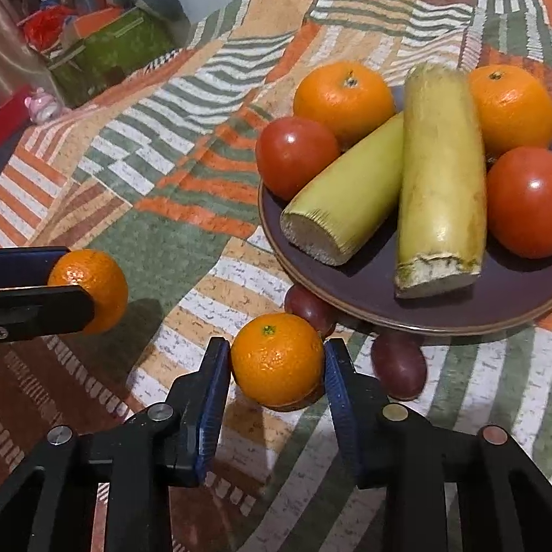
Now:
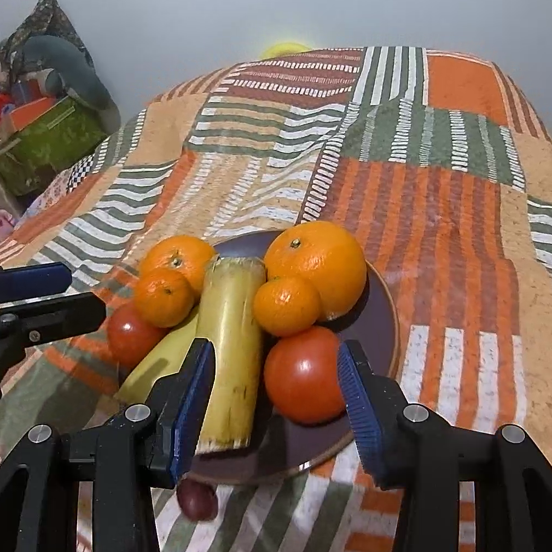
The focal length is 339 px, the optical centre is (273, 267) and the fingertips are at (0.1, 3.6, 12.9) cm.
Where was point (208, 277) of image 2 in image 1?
[421, 78]
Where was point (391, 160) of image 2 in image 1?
[529, 57]
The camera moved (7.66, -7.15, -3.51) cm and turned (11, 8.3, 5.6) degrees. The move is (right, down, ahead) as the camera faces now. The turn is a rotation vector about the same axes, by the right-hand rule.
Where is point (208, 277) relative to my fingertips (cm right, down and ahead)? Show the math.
Same point in image 1: (421, 78)
Lens distortion: too large to triangulate
Estimated depth ≈ 18.8 cm
Right of the camera = (x − centre x) × depth / focal length = (208 − 273) × 18.8 / 339 = -3.6 cm
Down from the camera = (y − centre y) × depth / focal length = (277 − 267) × 18.8 / 339 = 0.6 cm
Offset = (right, down, depth) − fingertips = (-3.6, 0.6, 18.8) − (0.1, 3.6, 12.9) = (-3.7, -3.0, 5.9) cm
Between the fingers? no
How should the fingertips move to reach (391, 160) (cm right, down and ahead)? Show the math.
Same point in image 1: (529, 57)
Lens distortion: too large to triangulate
Estimated depth ≈ 31.0 cm
Right of the camera ≈ 11.7 cm
Down from the camera ≈ -10.7 cm
Offset = (right, down, depth) − fingertips = (11.7, -10.7, 31.0) − (0.1, 3.6, 12.9) = (11.6, -14.3, 18.1) cm
Between the fingers? no
